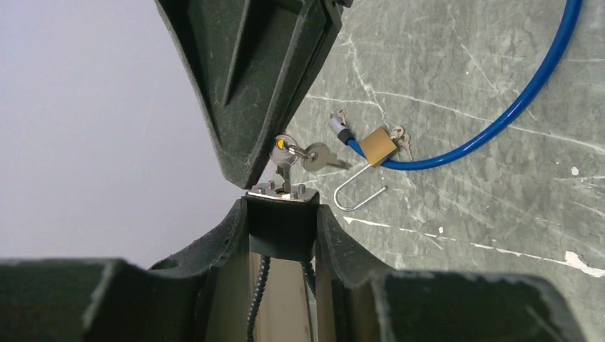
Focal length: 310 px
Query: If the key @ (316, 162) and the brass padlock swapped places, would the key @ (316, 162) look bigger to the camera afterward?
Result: no
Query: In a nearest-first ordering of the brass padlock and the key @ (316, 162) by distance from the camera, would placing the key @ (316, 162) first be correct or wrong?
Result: correct
